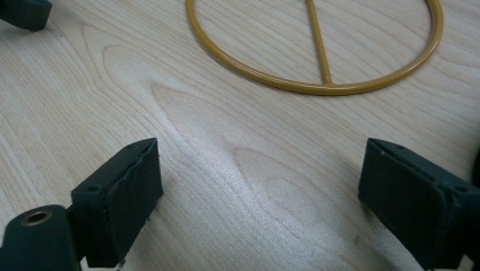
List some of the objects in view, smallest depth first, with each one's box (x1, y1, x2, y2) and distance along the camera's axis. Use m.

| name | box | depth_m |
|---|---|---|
| black plastic part | [70, 139, 163, 268] | 0.066 |
| black plastic part | [359, 139, 480, 269] | 0.068 |
| gold metal ring | [186, 0, 444, 96] | 0.122 |

